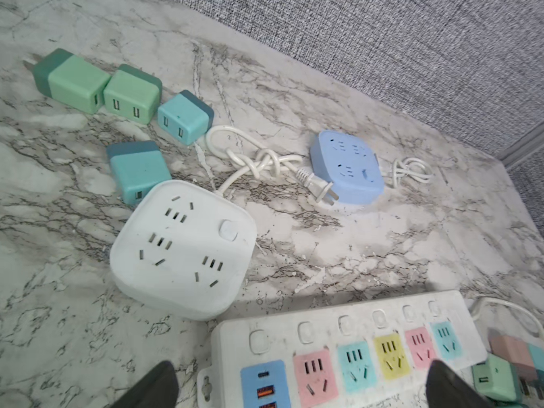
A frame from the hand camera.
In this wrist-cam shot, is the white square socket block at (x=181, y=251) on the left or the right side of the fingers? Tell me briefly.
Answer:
Hmm, left.
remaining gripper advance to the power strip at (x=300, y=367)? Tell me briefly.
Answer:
The power strip at (x=300, y=367): 7.3cm.
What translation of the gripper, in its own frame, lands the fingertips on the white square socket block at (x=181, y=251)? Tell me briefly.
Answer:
Move the gripper 8.7cm left, 2.5cm down and 11.1cm forward.
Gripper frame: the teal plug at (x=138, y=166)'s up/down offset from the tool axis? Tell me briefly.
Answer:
Move 2.3cm up.
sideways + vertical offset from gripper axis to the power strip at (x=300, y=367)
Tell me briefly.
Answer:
Move 0.3cm right and 9.8cm down.
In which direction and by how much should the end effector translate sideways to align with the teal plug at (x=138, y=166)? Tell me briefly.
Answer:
13.3cm left to line up with the teal plug at (x=138, y=166).
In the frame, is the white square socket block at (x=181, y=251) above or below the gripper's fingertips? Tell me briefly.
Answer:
The white square socket block at (x=181, y=251) appears above the gripper's fingertips in the frame.
